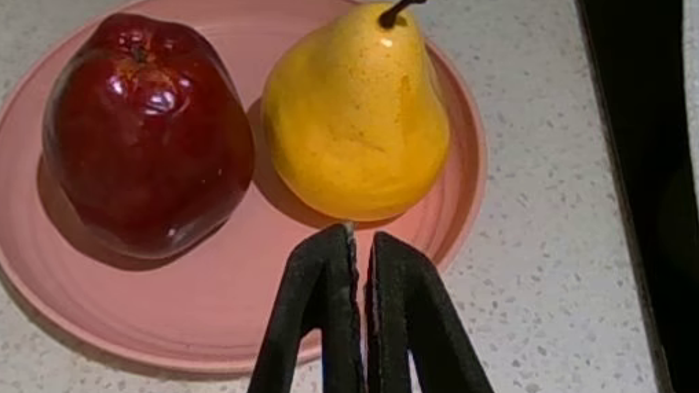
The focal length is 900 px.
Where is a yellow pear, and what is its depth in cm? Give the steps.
Pixel: (357, 114)
Edges: (266, 131), (441, 97)
Apparent size = √((441 − 266)² + (131 − 97)²) = 178 px
Physical size ≈ 6.3 cm
Depth = focal length × physical size / apparent size = 900 × 6.3 / 178 = 31.9 cm
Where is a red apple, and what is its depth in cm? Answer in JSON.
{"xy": [143, 136], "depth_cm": 28.2}
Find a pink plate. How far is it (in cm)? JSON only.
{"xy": [205, 304], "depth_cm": 32.9}
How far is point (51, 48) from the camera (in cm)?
37.9
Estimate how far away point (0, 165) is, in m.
0.35
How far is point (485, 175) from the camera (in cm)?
34.0
